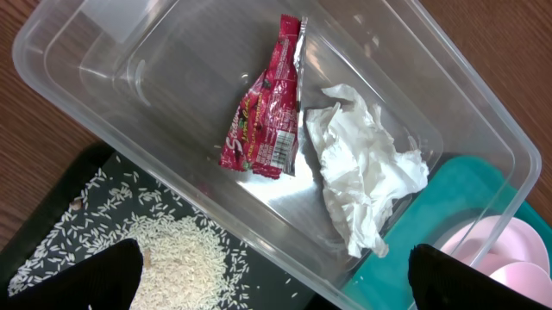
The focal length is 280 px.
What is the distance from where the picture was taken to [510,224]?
1.092 feet

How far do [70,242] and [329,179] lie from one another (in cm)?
23.8

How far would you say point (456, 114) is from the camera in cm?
23.8

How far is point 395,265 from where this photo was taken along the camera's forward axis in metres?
0.322

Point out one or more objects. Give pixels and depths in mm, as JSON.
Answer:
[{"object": "red wrapper", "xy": [265, 120], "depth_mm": 242}, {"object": "white napkin", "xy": [366, 176], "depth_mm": 260}]

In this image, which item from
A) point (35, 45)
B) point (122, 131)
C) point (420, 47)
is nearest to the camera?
point (35, 45)

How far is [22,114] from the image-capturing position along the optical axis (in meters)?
0.229

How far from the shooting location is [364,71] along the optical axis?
0.279 meters

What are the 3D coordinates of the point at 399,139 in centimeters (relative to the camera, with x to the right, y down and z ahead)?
(13.2, -1.8, 30.0)

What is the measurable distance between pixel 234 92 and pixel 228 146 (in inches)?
2.24

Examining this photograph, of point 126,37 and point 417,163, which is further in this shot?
point 417,163

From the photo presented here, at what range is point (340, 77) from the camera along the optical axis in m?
0.279

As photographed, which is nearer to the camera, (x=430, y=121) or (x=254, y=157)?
(x=254, y=157)

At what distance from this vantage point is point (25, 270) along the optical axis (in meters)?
0.242

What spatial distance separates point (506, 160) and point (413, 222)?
12.0 cm

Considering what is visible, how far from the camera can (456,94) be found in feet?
0.691

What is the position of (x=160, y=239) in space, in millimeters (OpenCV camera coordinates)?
(-109, 79, 262)

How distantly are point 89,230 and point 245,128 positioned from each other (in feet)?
0.548
